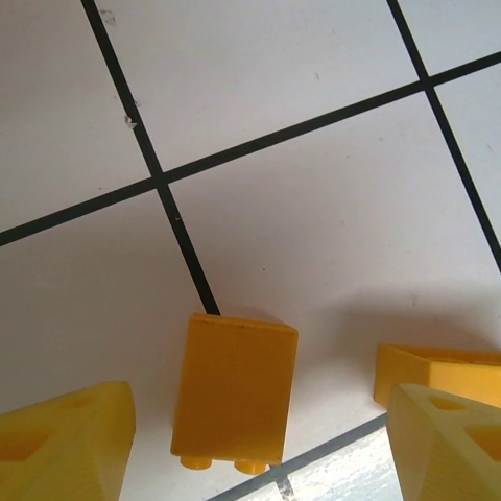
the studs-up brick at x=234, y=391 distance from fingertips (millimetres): 23
